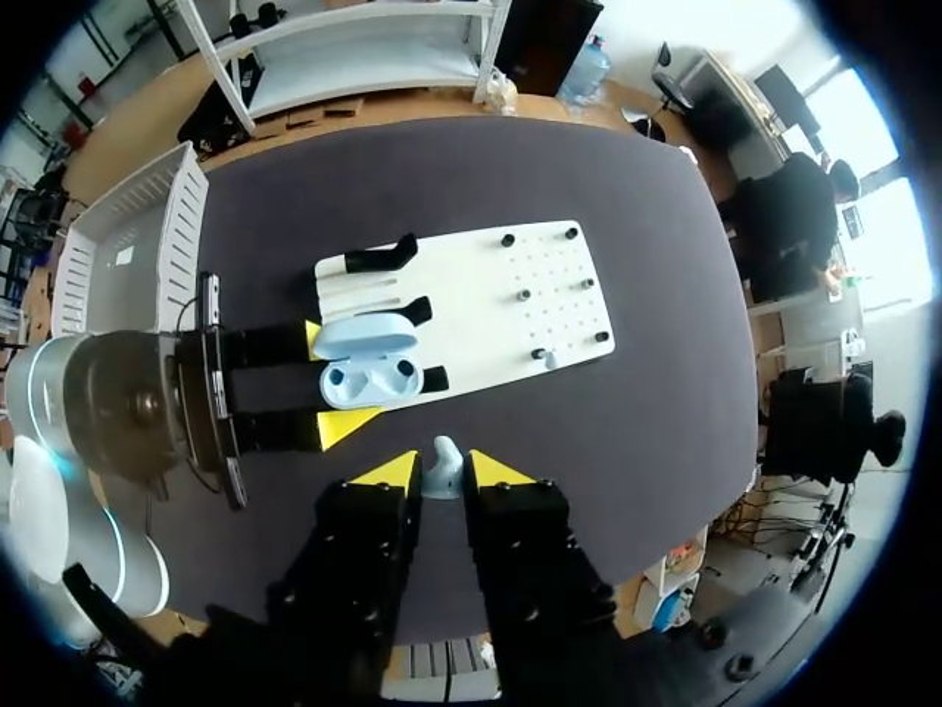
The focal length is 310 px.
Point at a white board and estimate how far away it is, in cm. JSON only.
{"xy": [482, 335], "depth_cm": 29.8}
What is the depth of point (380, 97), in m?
1.128
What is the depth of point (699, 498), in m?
0.320
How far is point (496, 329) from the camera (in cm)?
30.1
